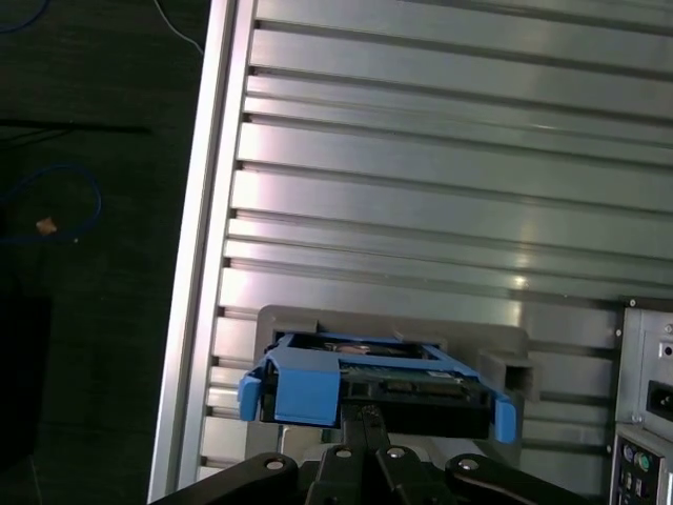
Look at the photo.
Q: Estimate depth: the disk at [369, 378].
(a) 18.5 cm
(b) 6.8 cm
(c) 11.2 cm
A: a
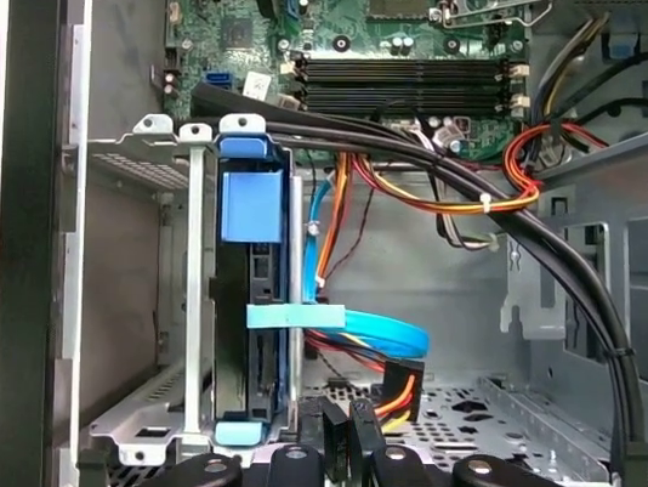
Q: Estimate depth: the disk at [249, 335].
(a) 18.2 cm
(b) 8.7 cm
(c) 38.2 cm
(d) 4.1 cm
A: a
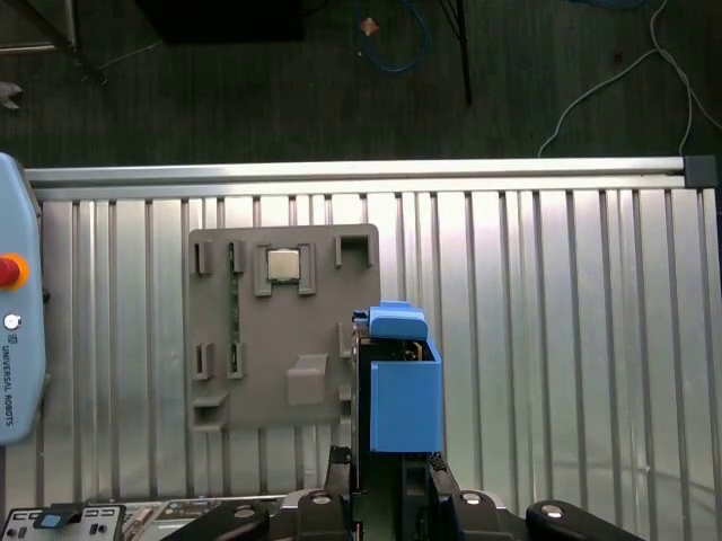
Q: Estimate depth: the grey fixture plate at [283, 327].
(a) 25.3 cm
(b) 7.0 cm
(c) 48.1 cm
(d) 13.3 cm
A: c
